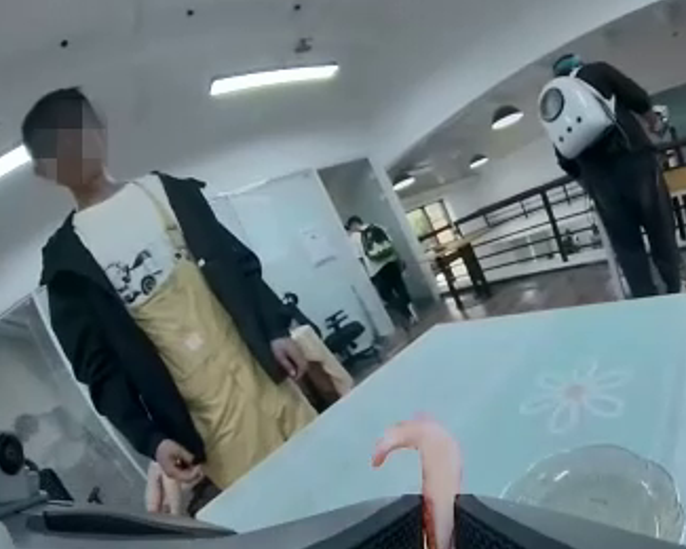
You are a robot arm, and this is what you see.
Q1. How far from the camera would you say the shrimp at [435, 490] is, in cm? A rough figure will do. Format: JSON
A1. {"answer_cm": 9}

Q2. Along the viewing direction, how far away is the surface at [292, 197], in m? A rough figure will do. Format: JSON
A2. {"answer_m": 3.74}

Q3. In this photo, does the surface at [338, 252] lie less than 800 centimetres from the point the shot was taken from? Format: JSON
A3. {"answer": true}

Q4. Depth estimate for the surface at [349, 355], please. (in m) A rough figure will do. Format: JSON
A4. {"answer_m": 3.38}

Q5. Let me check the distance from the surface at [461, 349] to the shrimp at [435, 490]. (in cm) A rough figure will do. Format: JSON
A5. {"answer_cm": 63}

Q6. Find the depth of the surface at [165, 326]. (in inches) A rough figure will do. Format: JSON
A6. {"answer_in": 32}

